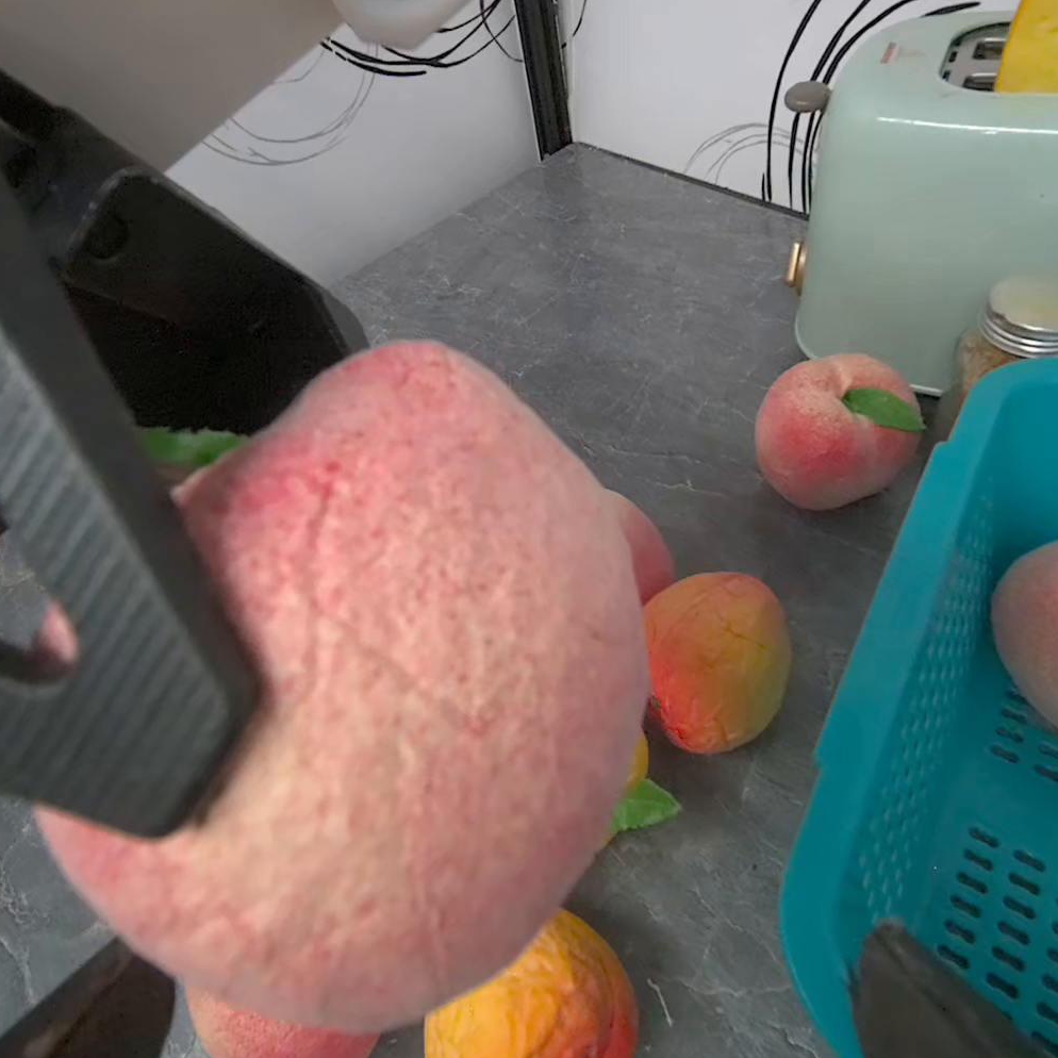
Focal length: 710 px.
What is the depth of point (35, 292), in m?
0.065
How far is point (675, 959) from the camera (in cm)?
27.6
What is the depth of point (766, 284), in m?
0.540
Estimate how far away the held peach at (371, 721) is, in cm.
7.0
